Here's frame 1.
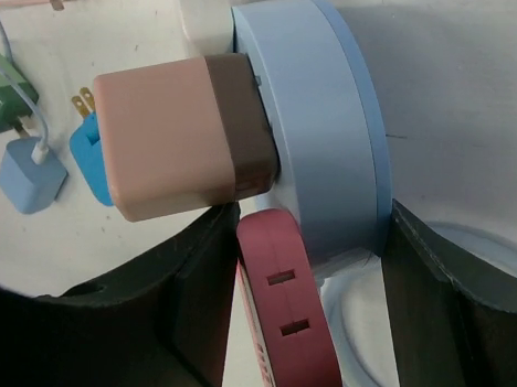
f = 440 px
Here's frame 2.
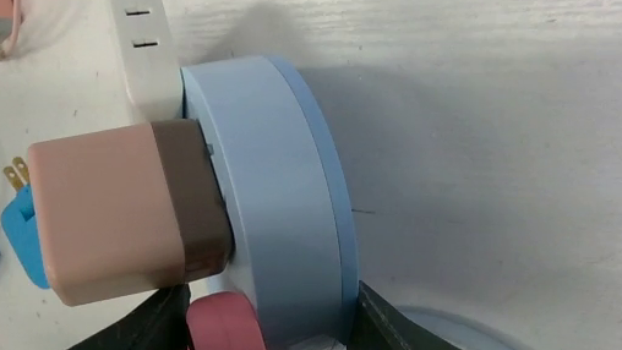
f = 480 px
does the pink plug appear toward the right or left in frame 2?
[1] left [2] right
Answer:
1
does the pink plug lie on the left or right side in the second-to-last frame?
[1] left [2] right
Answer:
1
